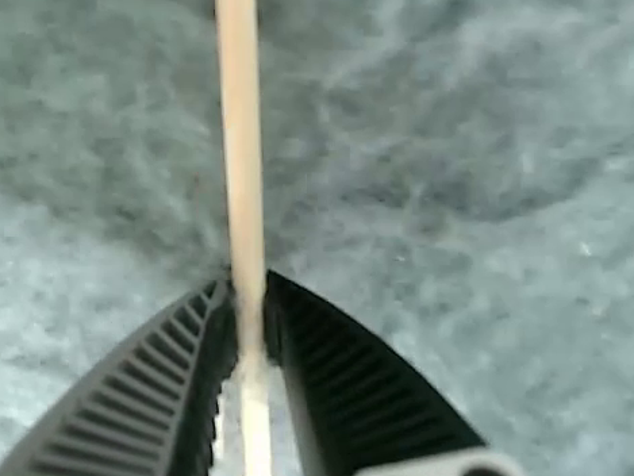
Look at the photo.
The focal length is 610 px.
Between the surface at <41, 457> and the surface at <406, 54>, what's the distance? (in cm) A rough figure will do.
9 cm

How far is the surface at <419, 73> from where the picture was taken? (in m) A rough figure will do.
0.12 m

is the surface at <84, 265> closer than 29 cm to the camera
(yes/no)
yes

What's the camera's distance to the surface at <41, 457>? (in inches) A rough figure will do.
3 in

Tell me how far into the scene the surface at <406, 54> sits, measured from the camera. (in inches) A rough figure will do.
5 in

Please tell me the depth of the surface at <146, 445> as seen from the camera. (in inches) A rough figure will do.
3 in

